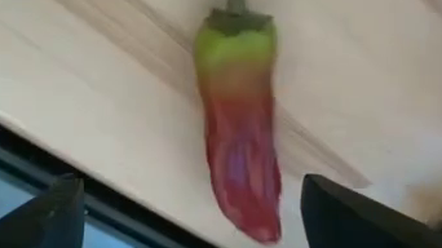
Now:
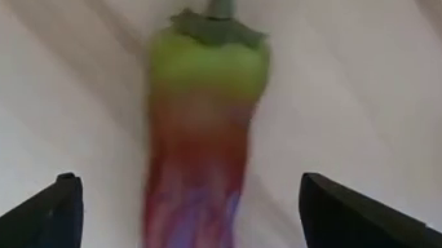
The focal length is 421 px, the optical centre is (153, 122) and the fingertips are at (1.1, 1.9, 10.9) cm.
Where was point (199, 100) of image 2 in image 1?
[231, 71]
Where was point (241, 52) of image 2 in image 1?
[253, 35]
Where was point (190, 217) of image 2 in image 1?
[240, 150]
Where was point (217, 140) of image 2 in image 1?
[250, 95]
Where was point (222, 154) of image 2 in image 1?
[255, 104]
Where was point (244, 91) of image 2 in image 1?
[262, 60]
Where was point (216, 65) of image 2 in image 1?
[237, 47]
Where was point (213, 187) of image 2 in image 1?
[252, 128]
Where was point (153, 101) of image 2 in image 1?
[199, 76]
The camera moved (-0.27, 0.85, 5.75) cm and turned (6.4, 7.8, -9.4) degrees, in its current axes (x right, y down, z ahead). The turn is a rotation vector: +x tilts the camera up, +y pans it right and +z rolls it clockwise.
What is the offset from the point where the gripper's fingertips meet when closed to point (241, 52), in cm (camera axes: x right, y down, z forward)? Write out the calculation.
Match in image 1: (253, 35)
Lens distortion: small
With the camera's turn undone = (253, 35) rotated by (-6.4, -7.8, 9.4) degrees = (202, 97)
Disparity in y = 97 - 52 = 45 px
Pixels from centre = 97 - 122 = -25 px
Depth = (focal length * move down - pixels from centre * move ahead) / disparity = (421 * 0.85 - (-25) * 5.75) / 45 = (357.85 - (-143.75)) / 45 = 501.6 / 45 = 11.1 cm
Right of the camera = (x - centre x) * depth / focal length = (241 - 153) * 11.1 / 421 = 2.3 cm
Down from the camera = (y - centre y) * depth / focal length = (52 - 122) * 11.1 / 421 = -1.8 cm
Offset = (right, down, depth) - fingertips = (2.3, -1.8, 11.1) - (1.1, 1.9, 10.9) = (1.2, -3.7, 0.2) cm
Is that point where the fingertips would close? no
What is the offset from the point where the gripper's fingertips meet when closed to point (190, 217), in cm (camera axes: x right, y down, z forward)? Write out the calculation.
Match in image 1: (240, 150)
Lens distortion: small
With the camera's turn undone = (240, 150) rotated by (-6.4, -7.8, 9.4) degrees = (173, 206)
Disparity in x = 173 - 190 = -17 px
Pixels from centre = 173 - 153 = 20 px
Depth = (focal length * move right - pixels from centre * move ahead) / disparity = (421 * (-0.27) - 20 * 5.75) / (-17) = (-113.67 - 115) / (-17) = -228.67 / (-17) = 13.5 cm
Right of the camera = (x - centre x) * depth / focal length = (190 - 153) * 13.5 / 421 = 1.2 cm
Down from the camera = (y - centre y) * depth / focal length = (217 - 122) * 13.5 / 421 = 3.0 cm
Offset = (right, down, depth) - fingertips = (1.2, 3.0, 13.5) - (1.1, 1.9, 10.9) = (0.1, 1.1, 2.6) cm
Is that point where the fingertips would close? no
